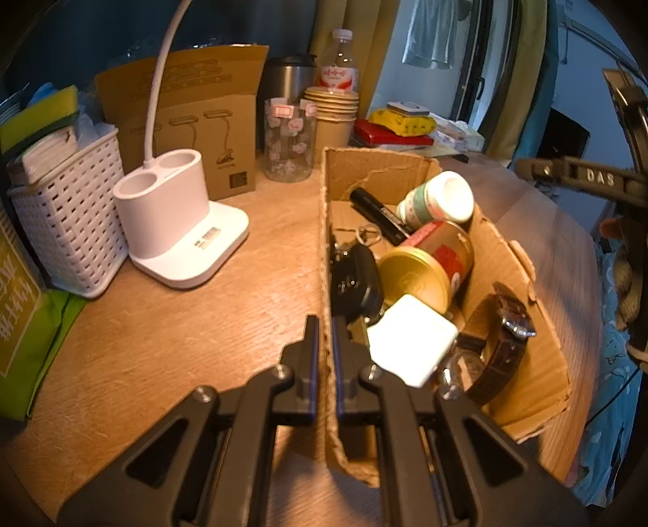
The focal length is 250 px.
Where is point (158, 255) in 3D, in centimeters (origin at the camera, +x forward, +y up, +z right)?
(17.6, 0.6, -13.8)

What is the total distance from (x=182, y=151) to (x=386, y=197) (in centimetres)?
22.7

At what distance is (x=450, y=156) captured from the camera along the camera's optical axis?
0.482m

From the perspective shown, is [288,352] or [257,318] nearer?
[288,352]

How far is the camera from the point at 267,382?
0.240 feet

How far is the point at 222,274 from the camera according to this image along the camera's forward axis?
7.47 inches

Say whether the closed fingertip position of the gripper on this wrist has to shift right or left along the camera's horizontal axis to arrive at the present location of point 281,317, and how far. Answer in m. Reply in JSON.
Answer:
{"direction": "left", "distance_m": 0.028}

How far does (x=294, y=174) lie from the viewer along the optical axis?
30.1cm

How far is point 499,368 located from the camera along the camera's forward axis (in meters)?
0.093

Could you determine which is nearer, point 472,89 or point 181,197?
point 181,197

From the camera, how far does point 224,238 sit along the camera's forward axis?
0.661 feet

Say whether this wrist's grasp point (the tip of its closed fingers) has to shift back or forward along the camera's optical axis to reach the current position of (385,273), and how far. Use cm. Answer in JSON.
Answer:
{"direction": "forward", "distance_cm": 2.9}

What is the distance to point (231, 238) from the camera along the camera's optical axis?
204mm

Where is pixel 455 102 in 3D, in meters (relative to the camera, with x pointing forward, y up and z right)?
(0.884, 0.769, 0.642)

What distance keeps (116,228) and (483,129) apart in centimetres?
137.2

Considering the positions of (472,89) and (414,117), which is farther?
(472,89)

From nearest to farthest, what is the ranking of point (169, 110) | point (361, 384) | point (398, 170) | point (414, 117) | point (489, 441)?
1. point (489, 441)
2. point (361, 384)
3. point (169, 110)
4. point (398, 170)
5. point (414, 117)

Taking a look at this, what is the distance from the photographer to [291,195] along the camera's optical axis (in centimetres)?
28.7

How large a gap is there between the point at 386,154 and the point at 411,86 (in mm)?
1979

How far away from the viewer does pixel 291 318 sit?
0.559 ft

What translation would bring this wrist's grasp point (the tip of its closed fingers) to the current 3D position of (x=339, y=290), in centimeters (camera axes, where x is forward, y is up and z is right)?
(2.0, 1.8, 1.1)

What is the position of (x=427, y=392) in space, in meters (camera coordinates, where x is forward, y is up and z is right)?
(0.071, -0.044, 0.036)

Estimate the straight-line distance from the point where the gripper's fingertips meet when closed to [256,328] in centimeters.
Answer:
5.5

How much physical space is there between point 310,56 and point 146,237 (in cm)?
32.9

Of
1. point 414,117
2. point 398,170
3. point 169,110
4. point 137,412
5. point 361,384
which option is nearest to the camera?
point 361,384

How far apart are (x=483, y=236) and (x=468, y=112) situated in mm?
1161

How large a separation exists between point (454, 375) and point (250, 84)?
29.8 centimetres
